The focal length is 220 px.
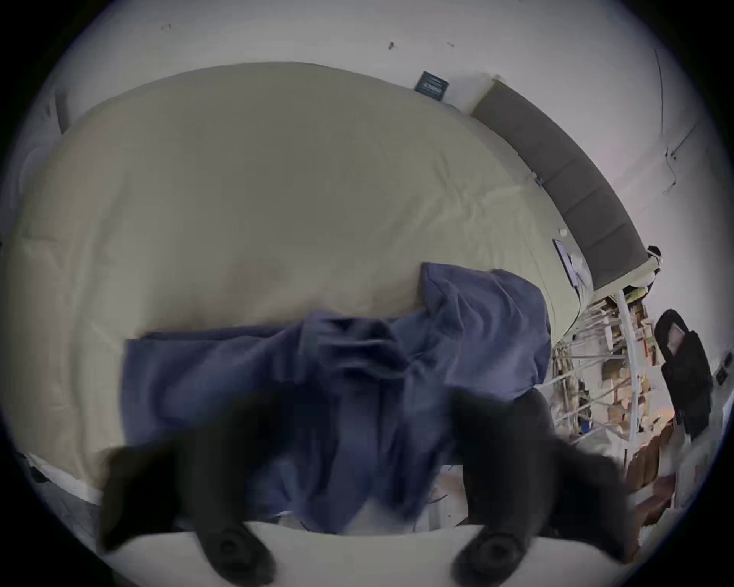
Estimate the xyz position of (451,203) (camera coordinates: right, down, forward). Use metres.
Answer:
(0.134, -0.146, 0.311)

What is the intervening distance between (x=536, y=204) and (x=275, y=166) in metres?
0.757

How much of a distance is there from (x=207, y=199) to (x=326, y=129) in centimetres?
22.2

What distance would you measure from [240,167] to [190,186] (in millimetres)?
61

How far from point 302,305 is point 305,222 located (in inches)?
3.26

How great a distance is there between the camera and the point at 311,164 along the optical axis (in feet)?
0.754

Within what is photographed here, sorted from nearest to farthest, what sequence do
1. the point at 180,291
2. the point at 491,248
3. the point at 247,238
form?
1. the point at 180,291
2. the point at 247,238
3. the point at 491,248

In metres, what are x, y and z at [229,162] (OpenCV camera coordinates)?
(-0.159, -0.152, 0.187)

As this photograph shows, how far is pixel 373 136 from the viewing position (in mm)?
313

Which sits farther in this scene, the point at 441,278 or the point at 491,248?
the point at 491,248

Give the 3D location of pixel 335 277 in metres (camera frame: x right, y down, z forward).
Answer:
(-0.028, -0.015, 0.187)

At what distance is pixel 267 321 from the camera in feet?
0.489

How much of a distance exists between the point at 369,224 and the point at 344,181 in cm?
6.8

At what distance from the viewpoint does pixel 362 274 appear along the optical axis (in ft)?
0.653

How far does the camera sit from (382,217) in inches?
9.31

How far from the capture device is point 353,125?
1.015 feet

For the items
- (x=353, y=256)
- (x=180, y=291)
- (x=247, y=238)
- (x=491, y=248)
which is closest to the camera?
(x=180, y=291)

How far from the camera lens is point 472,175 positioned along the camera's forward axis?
0.401 metres

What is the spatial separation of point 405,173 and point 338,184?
0.124 meters

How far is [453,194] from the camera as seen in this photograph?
1.063ft

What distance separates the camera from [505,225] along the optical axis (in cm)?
36.9

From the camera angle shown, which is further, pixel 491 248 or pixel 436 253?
pixel 491 248

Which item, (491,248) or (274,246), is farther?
(491,248)
